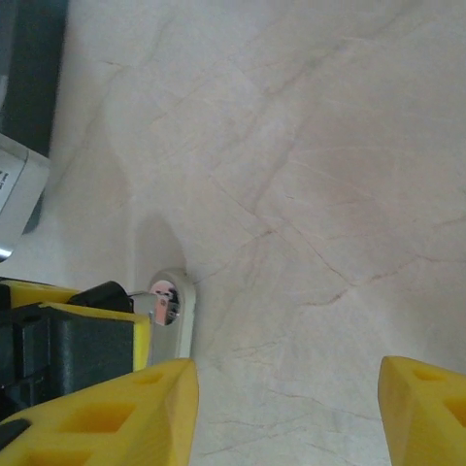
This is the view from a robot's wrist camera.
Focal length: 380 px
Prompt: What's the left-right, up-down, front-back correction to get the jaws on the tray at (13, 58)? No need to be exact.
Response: Left: 21 centimeters, then up: 7 centimeters, then forward: 25 centimeters.

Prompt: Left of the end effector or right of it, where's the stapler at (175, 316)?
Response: Left.

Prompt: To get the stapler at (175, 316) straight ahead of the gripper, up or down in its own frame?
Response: Down.

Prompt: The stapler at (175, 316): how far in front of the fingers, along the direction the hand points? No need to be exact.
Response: 12 centimeters.

